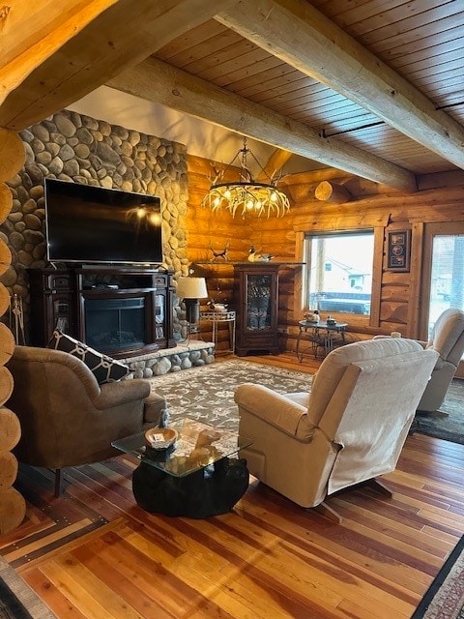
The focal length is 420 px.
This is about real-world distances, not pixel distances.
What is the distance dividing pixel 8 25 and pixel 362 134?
11.3ft

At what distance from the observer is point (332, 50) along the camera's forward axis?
2.40 metres

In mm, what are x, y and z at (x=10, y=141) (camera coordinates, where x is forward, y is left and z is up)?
(2027, 1076, 813)

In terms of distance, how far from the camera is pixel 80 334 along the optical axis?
4.63 metres

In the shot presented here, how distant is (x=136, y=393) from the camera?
2.70 meters

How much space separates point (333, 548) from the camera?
2104 mm

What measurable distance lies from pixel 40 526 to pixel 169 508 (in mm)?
691

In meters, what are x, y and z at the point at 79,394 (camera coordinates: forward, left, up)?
(2.42, 0.88, -0.49)

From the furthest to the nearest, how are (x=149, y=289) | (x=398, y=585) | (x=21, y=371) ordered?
(x=149, y=289) > (x=21, y=371) > (x=398, y=585)

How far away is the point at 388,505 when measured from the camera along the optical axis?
2525 mm

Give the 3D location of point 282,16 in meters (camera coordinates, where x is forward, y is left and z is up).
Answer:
(2.10, -0.26, 1.47)

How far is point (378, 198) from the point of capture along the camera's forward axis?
6027mm

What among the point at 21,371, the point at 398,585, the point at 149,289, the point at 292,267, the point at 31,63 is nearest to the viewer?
the point at 31,63

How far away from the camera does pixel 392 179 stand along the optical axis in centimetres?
529

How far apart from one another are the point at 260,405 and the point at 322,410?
0.44 meters

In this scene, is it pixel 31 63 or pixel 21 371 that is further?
pixel 21 371

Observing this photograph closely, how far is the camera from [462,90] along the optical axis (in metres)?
3.23

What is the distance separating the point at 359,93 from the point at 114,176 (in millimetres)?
3406

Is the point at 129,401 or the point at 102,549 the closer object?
the point at 102,549

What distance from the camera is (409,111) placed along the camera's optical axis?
10.4 ft

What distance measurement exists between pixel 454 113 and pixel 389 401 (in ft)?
9.29

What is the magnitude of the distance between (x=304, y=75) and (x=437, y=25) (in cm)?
95

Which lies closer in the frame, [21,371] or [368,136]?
[21,371]
